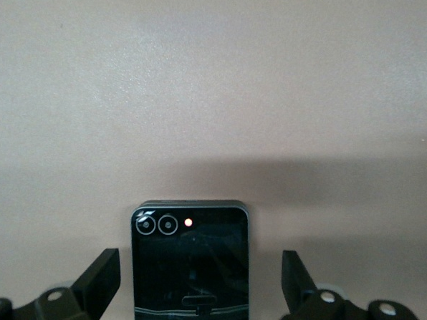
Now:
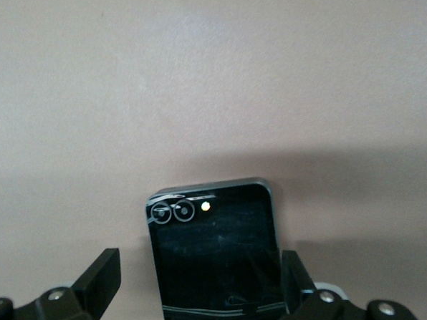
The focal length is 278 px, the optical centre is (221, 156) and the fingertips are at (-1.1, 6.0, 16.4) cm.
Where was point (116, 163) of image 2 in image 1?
[67, 168]
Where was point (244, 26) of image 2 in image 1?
[196, 51]
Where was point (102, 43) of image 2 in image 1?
[60, 52]
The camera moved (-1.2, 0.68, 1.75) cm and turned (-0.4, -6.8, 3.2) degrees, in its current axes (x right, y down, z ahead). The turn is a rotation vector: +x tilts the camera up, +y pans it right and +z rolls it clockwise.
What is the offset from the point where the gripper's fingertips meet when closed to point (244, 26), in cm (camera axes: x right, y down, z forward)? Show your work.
Match in image 1: (196, 51)
Lens distortion: small
With the camera's turn undone = (196, 51) rotated by (0.4, 6.8, -3.2) degrees = (223, 50)
Shift in y = 50 - 26 = 24 px
Pixels from centre = 50 - 156 = -106 px
Depth = (focal length * move down - pixels from centre * move ahead) / shift = (278 * 0.68 - (-106) * 1.75) / 24 = (189.04 - (-185.5)) / 24 = 374.54 / 24 = 15.6 cm
Right of the camera = (x - centre x) * depth / focal length = (244 - 221) * 15.6 / 278 = 1.3 cm
Down from the camera = (y - centre y) * depth / focal length = (26 - 156) * 15.6 / 278 = -7.3 cm
From the fingertips = (right, down, depth) - fingertips = (1.3, -7.3, 15.6) - (-1.1, 6.0, 16.4) = (2.4, -13.3, -0.8) cm
Between the fingers? no
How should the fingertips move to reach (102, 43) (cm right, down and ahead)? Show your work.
Match in image 1: (60, 52)
Lens distortion: small
With the camera's turn undone = (60, 52) rotated by (0.4, 6.8, -3.2) degrees = (96, 64)
Shift in y = 64 - 43 = 21 px
Pixels from centre = 64 - 156 = -92 px
Depth = (focal length * move down - pixels from centre * move ahead) / shift = (278 * 0.68 - (-92) * 1.75) / 21 = (189.04 - (-161)) / 21 = 350.04 / 21 = 16.7 cm
Right of the camera = (x - centre x) * depth / focal length = (102 - 221) * 16.7 / 278 = -7.1 cm
Down from the camera = (y - centre y) * depth / focal length = (43 - 156) * 16.7 / 278 = -6.8 cm
From the fingertips = (right, down, depth) - fingertips = (-7.1, -6.8, 16.7) - (-1.1, 6.0, 16.4) = (-6.0, -12.8, 0.3) cm
Between the fingers? no
